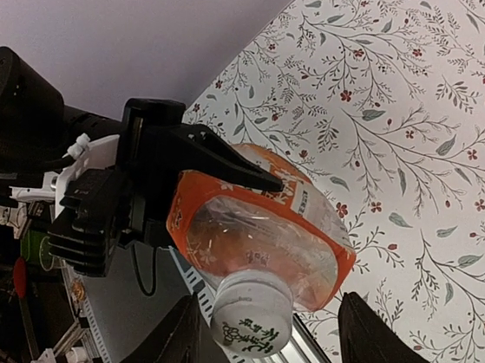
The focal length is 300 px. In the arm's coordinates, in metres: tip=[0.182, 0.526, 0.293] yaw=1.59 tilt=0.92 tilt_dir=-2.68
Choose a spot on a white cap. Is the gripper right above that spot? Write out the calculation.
White cap: at (251, 325)
Where the gripper would land: (268, 307)
Error right in the picture ≈ -0.004 m
Error up in the picture ≈ -0.006 m
Picture right, in the arm's axes = (cos(yaw), sin(yaw)) = (cos(1.59), sin(1.59)) = (-0.019, 1.000)
Picture up, in the arm's axes = (-sin(yaw), cos(yaw)) = (-1.000, -0.019)
Move = error right × picture right + error up × picture up = -0.004 × (-0.019, 1.000) + (-0.006) × (-1.000, -0.019) = (0.006, -0.004) m
New position = tip + move = (0.182, 0.526) + (0.006, -0.004) = (0.188, 0.522) m
Length of the move = √(0.006² + (-0.004)²) = 0.007 m
Lined up (within 0.02 m)? 0.007 < 0.02, so yes
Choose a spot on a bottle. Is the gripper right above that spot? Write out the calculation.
Bottle: at (276, 256)
Where the gripper would land: (268, 307)
Error right in the picture ≈ -0.013 m (measured parallel to the ground, though from here the point appears right of the landing spot)
Error up in the picture ≈ 0.019 m
Picture right, in the arm's axes = (cos(yaw), sin(yaw)) = (cos(1.59), sin(1.59)) = (-0.019, 1.000)
Picture up, in the arm's axes = (-sin(yaw), cos(yaw)) = (-1.000, -0.019)
Move = error right × picture right + error up × picture up = -0.013 × (-0.019, 1.000) + 0.019 × (-1.000, -0.019) = (-0.019, -0.013) m
New position = tip + move = (0.182, 0.526) + (-0.019, -0.013) = (0.163, 0.513) m
Length of the move = √((-0.019)² + (-0.013)²) = 0.023 m
Lined up (within 0.02 m)? 0.023 ≥ 0.02, so no
